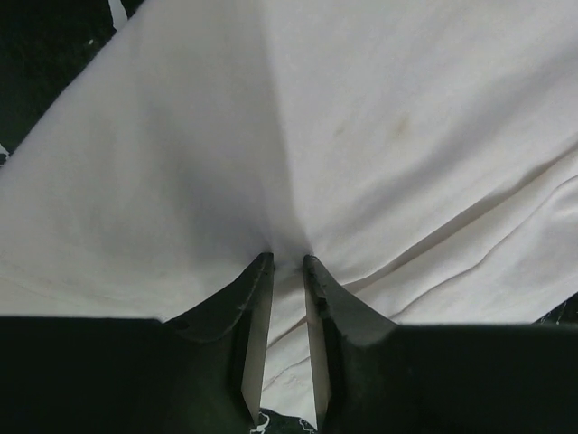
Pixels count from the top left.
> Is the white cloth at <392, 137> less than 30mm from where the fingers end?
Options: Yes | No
No
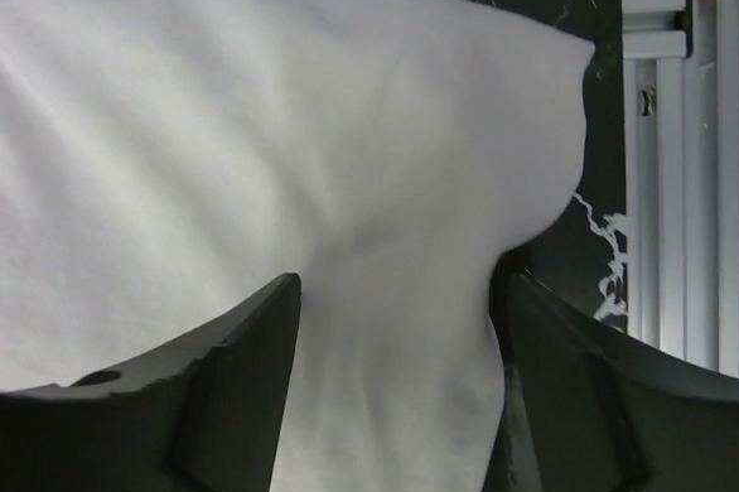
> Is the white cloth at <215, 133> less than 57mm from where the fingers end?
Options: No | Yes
No
